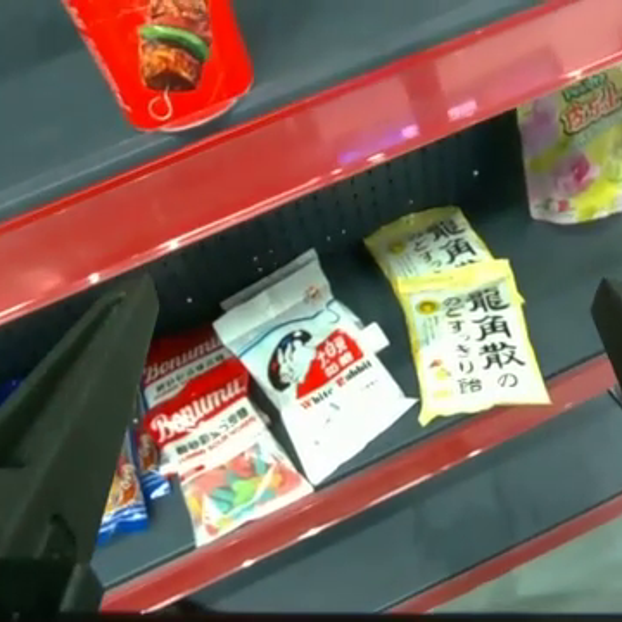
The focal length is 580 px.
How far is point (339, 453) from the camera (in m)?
0.594
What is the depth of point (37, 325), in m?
0.676
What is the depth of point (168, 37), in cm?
23.0
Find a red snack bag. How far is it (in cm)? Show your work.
Location: (166, 44)
Edge pixels: (101, 65), (249, 65)
Apparent span = 249 - 101 = 148 px
True span: about 6.4 cm
Depth = focal length * true span / apparent span = 580 * 6.4 / 148 = 25.1 cm
